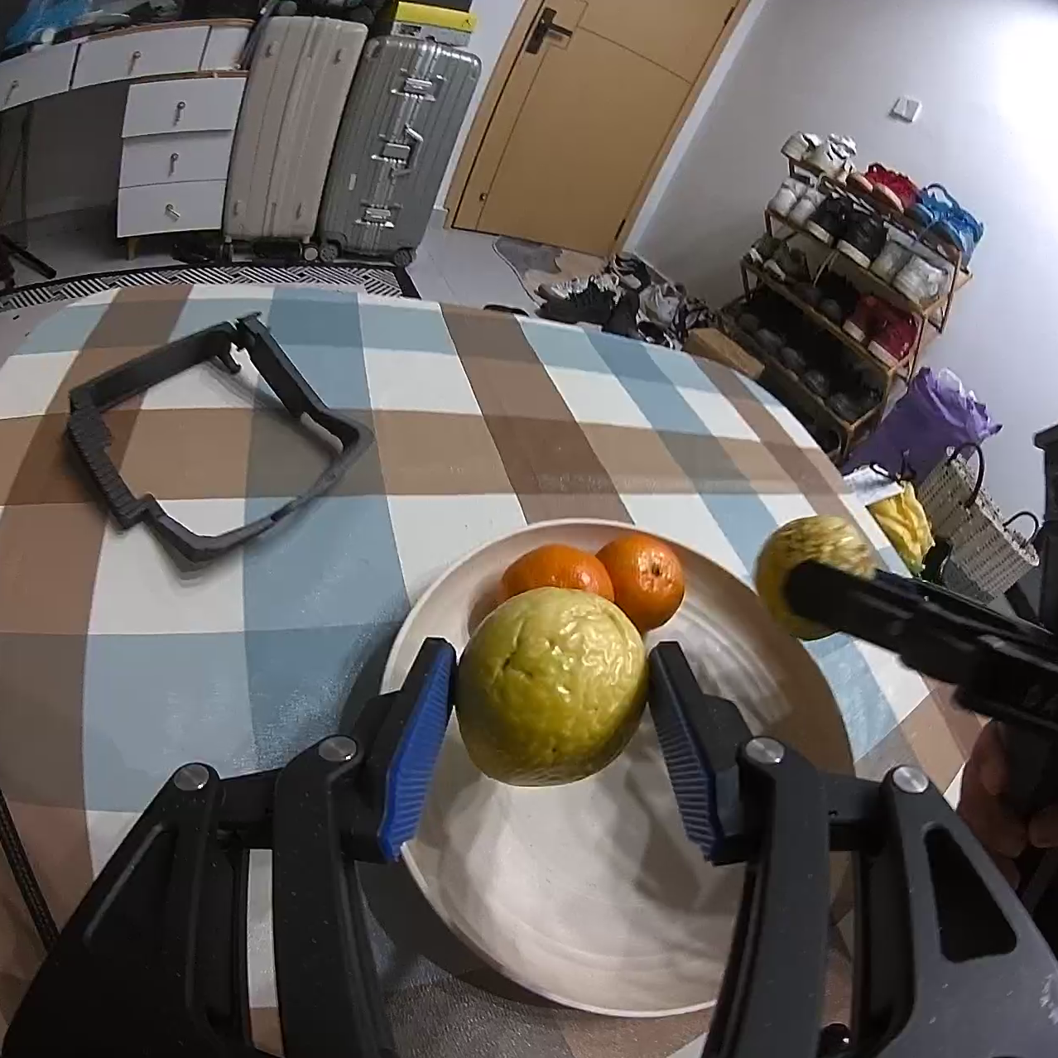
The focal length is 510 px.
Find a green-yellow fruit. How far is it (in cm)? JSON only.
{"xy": [553, 670], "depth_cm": 9.4}
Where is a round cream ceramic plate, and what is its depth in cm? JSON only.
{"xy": [580, 887], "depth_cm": 13.4}
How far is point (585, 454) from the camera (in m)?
0.301
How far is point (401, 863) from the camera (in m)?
0.124
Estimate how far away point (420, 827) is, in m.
0.124
